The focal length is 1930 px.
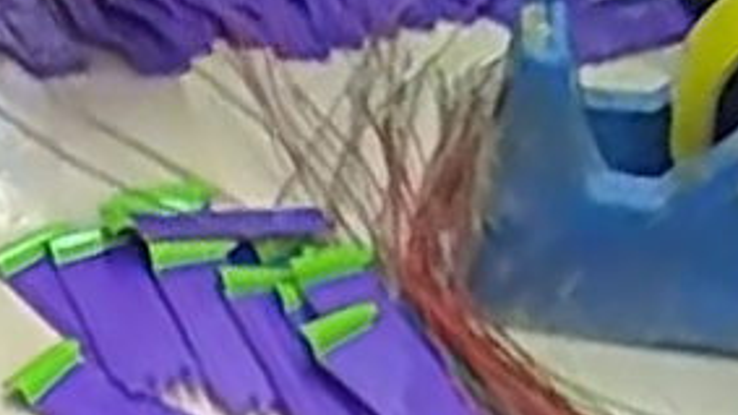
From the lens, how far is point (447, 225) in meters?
0.667

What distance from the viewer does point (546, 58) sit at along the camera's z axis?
0.607 meters

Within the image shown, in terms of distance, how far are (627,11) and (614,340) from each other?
0.216 meters

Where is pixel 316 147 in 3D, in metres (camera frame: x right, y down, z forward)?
(-0.019, -0.022, 0.701)

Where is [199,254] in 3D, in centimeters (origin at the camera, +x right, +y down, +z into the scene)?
(-5.6, 1.5, 63.7)

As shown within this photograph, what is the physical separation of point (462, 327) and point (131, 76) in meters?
0.193

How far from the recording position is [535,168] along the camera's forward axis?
0.610m

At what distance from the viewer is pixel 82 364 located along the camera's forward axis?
1.944 ft

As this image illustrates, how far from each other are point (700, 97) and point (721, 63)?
14 mm

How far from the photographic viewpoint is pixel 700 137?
62.6 centimetres

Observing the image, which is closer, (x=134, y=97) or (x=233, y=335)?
(x=233, y=335)

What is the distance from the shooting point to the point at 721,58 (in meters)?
0.615

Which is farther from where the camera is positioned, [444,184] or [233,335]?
[444,184]

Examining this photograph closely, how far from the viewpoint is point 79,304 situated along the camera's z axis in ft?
2.022

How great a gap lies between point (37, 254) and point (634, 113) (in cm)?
20.5

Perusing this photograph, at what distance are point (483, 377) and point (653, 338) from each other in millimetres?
64

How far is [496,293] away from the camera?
63.0 cm

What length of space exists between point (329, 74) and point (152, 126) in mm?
73

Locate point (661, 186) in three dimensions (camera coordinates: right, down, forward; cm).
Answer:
(9.2, -0.6, 61.3)

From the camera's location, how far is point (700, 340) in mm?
633
